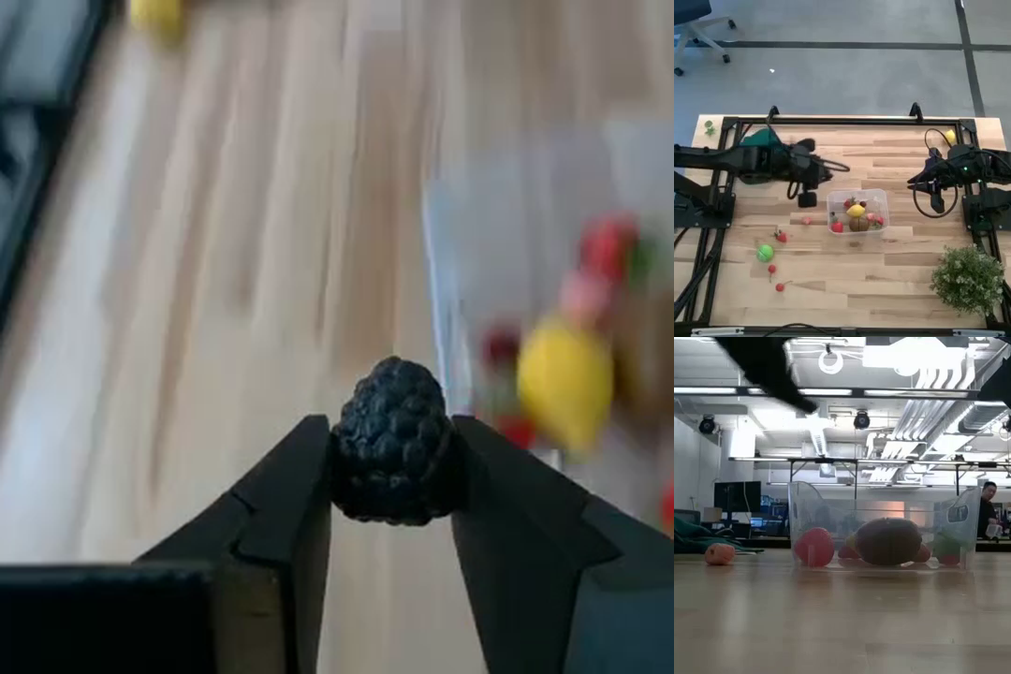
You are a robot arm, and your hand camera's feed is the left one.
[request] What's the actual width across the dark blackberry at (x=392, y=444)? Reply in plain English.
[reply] The span of the dark blackberry at (x=392, y=444) from edge to edge is 2.1 centimetres.
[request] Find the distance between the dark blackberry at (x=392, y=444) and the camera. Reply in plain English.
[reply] The camera sees the dark blackberry at (x=392, y=444) at a depth of 9.3 centimetres.
